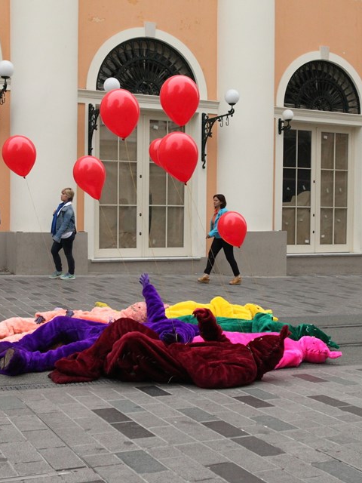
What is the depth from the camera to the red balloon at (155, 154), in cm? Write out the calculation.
Edges: (157, 138), (157, 166)
Real span across the line of sight ≈ 32.5 cm
Span in pixels = 166 - 138 = 28 px
Focal length ≈ 740 px
Distance from the camera = focal length × real span / span in pixels = 740 × 32.5 / 28 = 858.9 cm
